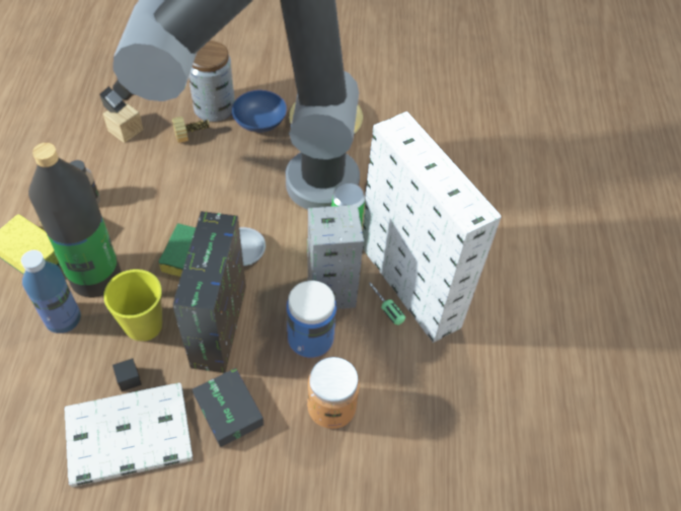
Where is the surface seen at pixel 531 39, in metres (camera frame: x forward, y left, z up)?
(1.653, -0.418, 0.474)

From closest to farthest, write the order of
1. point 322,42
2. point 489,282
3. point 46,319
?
point 322,42 → point 46,319 → point 489,282

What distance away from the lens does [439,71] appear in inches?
62.25

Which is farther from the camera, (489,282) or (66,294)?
(489,282)

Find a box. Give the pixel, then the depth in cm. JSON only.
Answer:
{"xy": [228, 407], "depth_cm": 109.7}

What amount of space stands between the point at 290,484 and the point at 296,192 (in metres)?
0.517

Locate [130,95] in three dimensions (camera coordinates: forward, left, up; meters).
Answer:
(1.164, 0.333, 0.253)

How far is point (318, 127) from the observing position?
1.188 m

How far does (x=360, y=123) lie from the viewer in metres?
1.453

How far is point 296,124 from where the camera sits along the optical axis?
1.187 meters

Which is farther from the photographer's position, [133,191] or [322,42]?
[133,191]

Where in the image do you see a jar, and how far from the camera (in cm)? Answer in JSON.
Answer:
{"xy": [212, 82], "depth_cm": 138.3}

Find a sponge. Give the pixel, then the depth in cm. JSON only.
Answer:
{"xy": [20, 241], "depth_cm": 123.8}

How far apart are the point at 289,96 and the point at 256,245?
383mm

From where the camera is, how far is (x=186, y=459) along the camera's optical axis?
1.071m

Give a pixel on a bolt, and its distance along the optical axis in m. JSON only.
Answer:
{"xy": [186, 128], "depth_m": 1.418}

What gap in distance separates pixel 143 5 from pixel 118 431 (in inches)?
24.21

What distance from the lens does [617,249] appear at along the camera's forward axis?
4.368ft

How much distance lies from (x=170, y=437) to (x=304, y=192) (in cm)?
49.2

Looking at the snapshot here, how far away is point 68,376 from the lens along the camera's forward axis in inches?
45.03

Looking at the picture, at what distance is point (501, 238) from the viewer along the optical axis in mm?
1335
